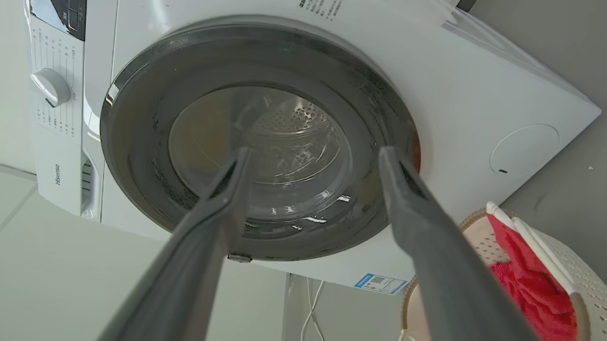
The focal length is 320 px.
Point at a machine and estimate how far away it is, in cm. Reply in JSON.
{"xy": [229, 39], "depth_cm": 36.7}
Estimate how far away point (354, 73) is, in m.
0.395
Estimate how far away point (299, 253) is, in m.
0.655
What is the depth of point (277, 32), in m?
0.363
